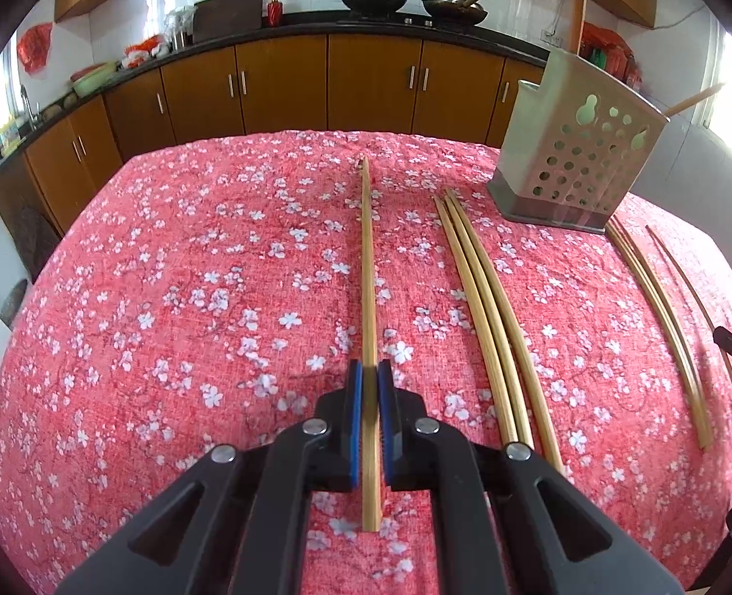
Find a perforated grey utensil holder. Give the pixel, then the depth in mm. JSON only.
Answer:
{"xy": [573, 147], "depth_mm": 151}

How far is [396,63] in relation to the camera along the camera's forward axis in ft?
3.003

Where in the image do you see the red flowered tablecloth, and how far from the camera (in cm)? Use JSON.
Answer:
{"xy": [178, 296], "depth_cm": 14.8}

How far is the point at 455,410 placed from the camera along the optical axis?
0.396 feet

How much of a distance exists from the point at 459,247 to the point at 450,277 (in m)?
0.024

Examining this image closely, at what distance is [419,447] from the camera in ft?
0.239

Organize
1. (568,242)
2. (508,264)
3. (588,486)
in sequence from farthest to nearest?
(568,242) → (508,264) → (588,486)

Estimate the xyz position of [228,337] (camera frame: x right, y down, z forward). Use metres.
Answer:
(-0.068, 0.020, 0.136)

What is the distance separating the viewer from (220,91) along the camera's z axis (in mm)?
917

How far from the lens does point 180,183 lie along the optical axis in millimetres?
222

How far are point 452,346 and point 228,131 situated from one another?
138.9cm

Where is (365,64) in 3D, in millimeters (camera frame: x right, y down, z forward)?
(-5, -932, 915)

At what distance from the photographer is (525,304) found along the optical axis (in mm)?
159

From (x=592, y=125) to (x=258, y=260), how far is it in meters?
0.242

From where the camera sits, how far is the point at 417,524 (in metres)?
0.090

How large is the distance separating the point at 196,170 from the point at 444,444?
296mm

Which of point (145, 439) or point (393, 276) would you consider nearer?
point (145, 439)

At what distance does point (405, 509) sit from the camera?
0.094 m

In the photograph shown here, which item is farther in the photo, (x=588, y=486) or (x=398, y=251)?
(x=398, y=251)

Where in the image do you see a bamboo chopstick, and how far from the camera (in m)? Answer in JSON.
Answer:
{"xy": [369, 291], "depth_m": 0.153}
